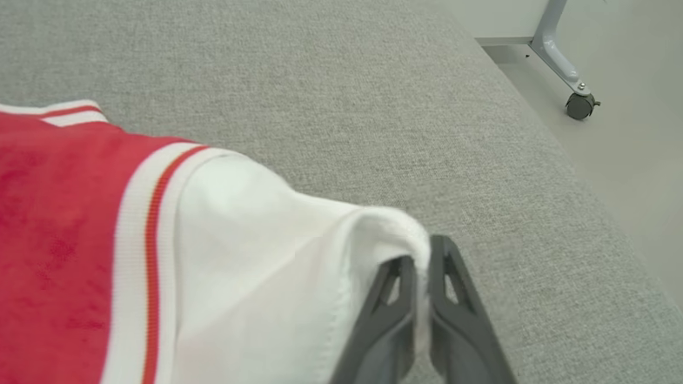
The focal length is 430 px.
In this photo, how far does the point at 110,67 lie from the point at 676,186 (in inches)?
38.34

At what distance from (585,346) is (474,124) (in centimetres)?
12.9

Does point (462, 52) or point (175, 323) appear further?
point (462, 52)

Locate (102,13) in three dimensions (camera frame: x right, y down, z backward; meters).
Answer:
(-0.125, -0.094, -0.247)

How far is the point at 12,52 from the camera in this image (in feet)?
0.705

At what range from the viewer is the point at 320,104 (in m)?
0.222

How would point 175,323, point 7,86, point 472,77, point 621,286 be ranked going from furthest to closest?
1. point 472,77
2. point 7,86
3. point 621,286
4. point 175,323

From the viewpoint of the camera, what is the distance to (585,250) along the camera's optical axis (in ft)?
0.594

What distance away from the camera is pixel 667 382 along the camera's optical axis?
0.142 metres

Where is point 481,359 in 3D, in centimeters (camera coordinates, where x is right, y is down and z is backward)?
(2.2, 2.6, -6.4)

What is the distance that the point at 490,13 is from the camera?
85.1cm

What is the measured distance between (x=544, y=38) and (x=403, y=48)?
31.81 inches

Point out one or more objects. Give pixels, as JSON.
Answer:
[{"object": "white sleeve cuff", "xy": [372, 224]}]

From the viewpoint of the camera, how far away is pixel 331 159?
0.196 meters

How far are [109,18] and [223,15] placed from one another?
0.058m

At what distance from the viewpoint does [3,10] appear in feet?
0.785

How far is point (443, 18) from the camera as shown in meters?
0.315

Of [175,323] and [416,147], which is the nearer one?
[175,323]
